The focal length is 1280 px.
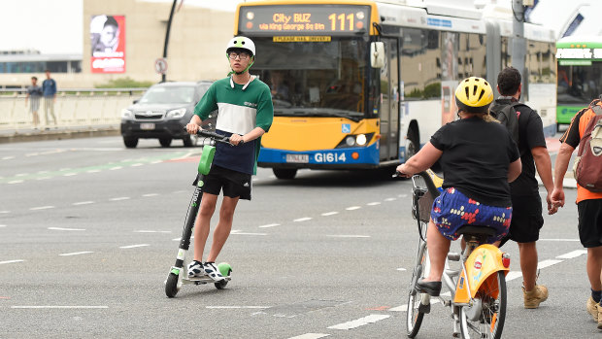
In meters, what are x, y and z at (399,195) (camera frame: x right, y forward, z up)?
(1.49, 19.34, -0.40)

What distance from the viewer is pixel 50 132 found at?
40500 millimetres

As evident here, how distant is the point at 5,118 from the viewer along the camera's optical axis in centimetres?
4059

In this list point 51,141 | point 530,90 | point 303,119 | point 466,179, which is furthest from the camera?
point 51,141

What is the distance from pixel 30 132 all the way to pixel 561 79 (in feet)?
59.6

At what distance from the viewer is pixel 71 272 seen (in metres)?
10.8

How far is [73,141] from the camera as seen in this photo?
3962 cm

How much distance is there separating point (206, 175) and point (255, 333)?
212 centimetres

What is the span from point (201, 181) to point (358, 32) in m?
11.4

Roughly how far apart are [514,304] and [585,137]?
1434 mm

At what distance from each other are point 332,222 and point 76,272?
5027mm

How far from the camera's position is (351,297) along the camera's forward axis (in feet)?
30.7

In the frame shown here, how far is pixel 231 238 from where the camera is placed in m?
13.6

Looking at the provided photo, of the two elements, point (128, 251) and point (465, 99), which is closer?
point (465, 99)

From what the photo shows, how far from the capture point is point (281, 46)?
2097 centimetres

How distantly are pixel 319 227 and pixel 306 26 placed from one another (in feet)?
22.7

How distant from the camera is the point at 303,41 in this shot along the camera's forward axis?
20.9 metres

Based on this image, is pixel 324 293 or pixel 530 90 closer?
pixel 324 293

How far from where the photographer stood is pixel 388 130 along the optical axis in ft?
70.3

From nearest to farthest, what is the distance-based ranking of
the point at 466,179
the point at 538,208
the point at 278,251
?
the point at 466,179 → the point at 538,208 → the point at 278,251

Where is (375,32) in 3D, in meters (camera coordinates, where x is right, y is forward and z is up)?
(1.21, 20.73, 2.22)

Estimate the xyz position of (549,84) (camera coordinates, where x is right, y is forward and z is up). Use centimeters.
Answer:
(659, 3391, 224)

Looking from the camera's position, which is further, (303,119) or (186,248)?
(303,119)
